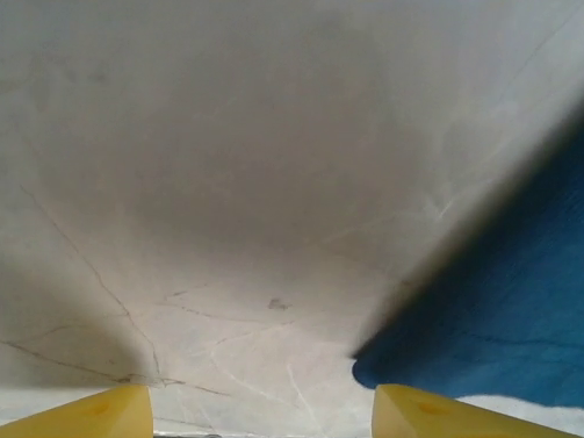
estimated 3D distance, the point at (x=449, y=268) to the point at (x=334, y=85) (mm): 48
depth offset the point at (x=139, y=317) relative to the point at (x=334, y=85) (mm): 21
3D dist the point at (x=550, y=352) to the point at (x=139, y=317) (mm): 100
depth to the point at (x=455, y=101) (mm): 66
